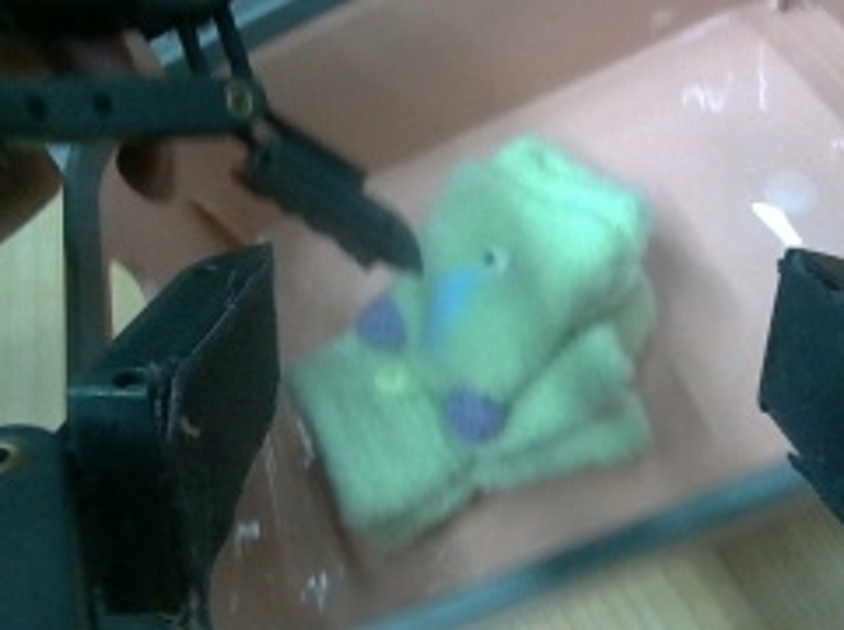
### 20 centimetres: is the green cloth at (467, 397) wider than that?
no

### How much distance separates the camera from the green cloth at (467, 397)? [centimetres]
20.3 centimetres

